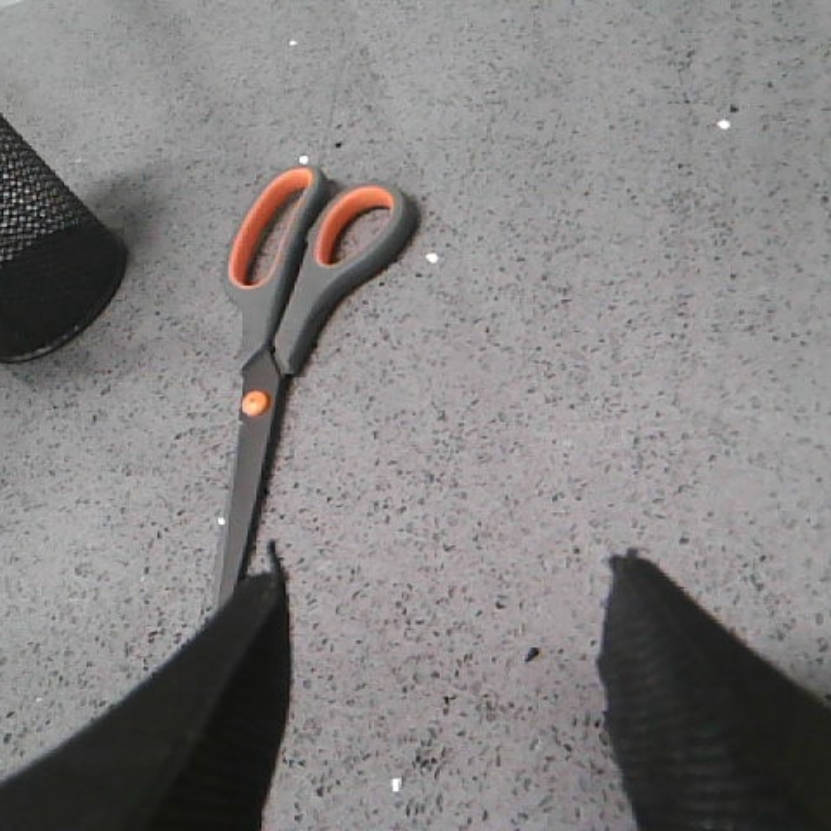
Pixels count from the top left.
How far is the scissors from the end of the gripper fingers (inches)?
9.3 inches
